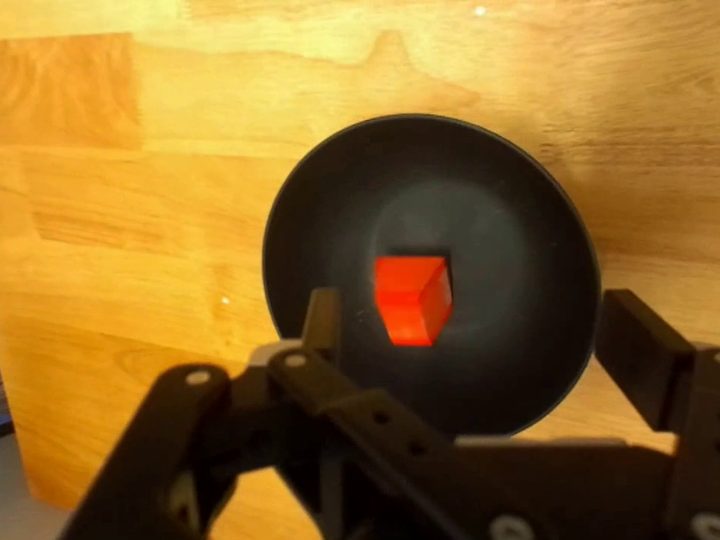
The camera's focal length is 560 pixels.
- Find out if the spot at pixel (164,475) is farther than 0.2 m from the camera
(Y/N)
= N.
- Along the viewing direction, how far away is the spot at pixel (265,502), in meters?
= 0.470
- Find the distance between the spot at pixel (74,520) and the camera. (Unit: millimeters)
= 78
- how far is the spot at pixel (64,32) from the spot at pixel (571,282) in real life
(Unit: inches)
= 15.0
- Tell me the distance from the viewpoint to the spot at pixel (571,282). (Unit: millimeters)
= 271
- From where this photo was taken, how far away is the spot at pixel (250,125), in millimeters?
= 366
